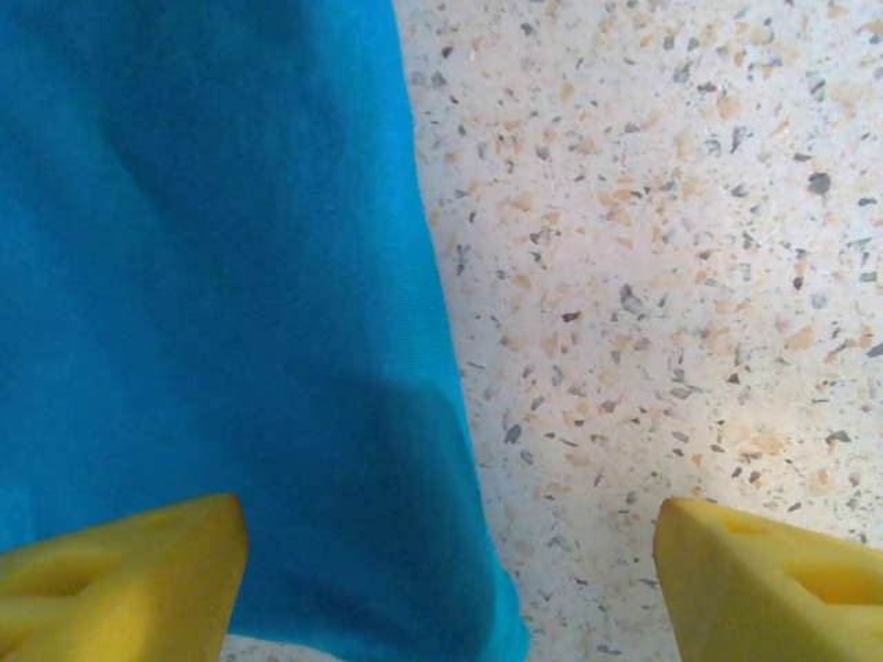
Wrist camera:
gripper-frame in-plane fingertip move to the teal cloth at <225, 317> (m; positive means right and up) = -0.047, 0.024
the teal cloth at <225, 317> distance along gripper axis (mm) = 33
